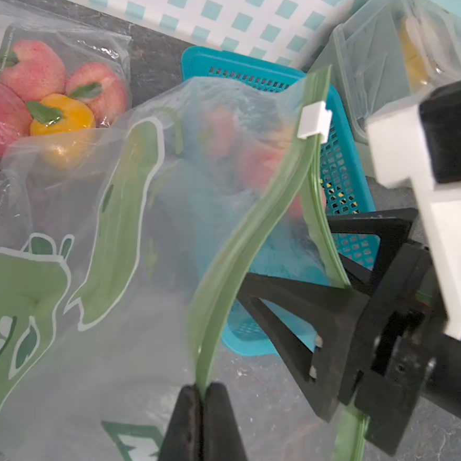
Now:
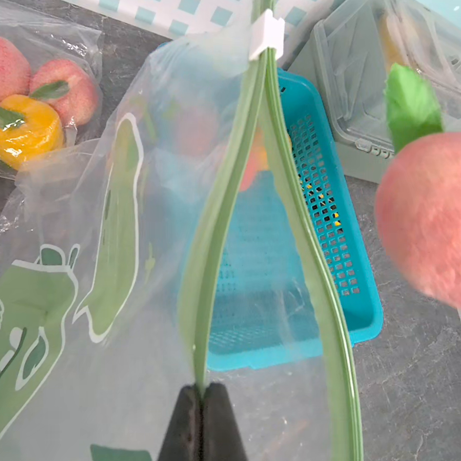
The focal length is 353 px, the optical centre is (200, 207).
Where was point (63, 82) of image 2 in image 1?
[97, 84]
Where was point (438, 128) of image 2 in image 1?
moved
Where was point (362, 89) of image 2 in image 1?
[382, 89]
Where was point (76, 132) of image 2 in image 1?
[108, 131]
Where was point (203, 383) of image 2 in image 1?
on the gripper
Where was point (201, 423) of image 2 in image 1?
on the gripper
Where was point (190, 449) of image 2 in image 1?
on the gripper
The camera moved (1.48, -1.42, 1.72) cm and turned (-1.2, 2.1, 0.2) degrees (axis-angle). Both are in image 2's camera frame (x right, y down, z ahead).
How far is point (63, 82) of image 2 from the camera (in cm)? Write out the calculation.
Match in image 1: (97, 84)
Lens distortion: small, but non-square pixels can throw off triangulation
Depth ≈ 39.5 cm
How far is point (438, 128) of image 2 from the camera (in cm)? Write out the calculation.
Match in image 1: it moved, so can't triangulate
Depth ≈ 14.9 cm
